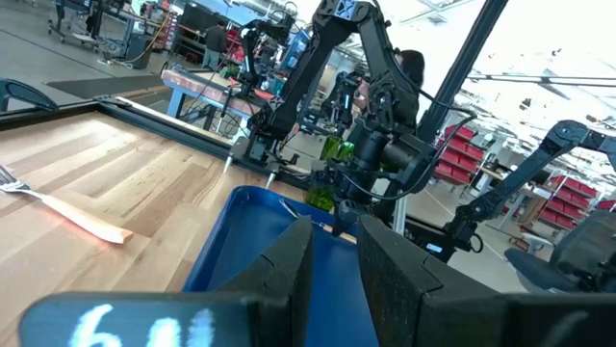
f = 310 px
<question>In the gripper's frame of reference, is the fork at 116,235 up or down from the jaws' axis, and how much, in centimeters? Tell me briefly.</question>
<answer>Go 12.7 centimeters down.</answer>
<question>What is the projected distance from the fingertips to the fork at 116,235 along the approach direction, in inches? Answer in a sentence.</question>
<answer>Moving straight along its axis, the tool tip reaches the level of the fork at 116,235 after 8.2 inches.</answer>
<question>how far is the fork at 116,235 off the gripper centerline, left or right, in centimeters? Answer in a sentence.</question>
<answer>The lateral shift required before the jaws line up with the fork at 116,235 is 22.8 centimeters left.</answer>
